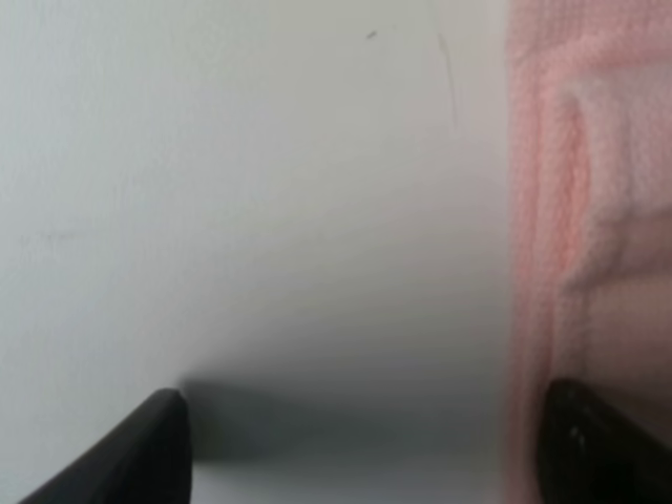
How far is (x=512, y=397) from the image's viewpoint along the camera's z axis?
119mm

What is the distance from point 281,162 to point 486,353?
0.050 meters

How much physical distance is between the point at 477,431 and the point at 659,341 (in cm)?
3.6

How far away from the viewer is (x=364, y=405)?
120 mm

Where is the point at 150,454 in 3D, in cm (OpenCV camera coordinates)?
(-2.7, 3.0, 9.3)

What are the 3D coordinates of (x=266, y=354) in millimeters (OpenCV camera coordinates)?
(-12, 19, 115)

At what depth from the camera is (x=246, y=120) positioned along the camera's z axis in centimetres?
10.1

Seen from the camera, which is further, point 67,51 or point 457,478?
point 457,478

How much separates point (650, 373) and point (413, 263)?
0.048 meters

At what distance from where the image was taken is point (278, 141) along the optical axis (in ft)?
0.334

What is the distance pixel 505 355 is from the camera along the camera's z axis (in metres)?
0.116

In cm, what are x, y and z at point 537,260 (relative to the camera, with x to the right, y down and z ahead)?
(3.4, 0.2, 10.9)

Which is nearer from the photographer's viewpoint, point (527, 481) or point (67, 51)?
point (67, 51)

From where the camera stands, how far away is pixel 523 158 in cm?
10.4

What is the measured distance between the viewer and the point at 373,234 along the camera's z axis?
10.7 cm

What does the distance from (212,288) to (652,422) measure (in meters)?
0.084

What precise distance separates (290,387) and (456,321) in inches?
1.29

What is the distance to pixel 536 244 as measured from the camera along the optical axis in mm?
108

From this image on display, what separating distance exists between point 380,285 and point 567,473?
42 mm

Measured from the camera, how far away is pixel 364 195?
0.105 metres
